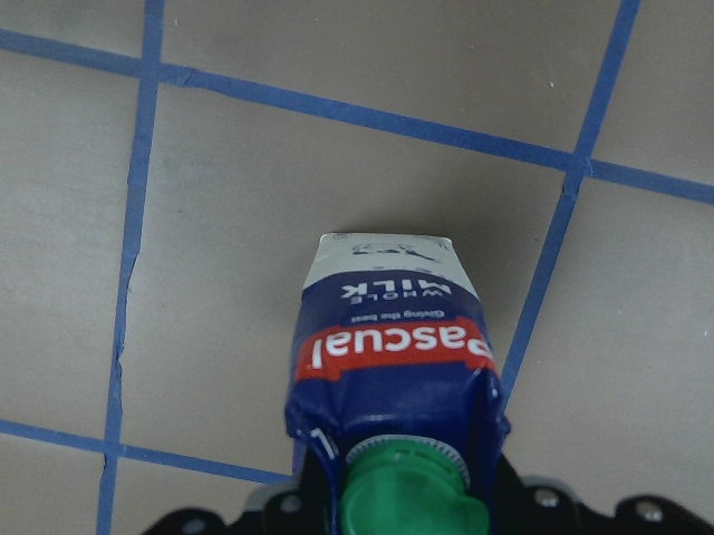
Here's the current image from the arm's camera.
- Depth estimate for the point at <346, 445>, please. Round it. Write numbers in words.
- thirteen centimetres
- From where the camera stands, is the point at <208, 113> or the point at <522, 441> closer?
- the point at <208, 113>
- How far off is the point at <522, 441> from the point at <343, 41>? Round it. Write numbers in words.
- twenty-seven centimetres
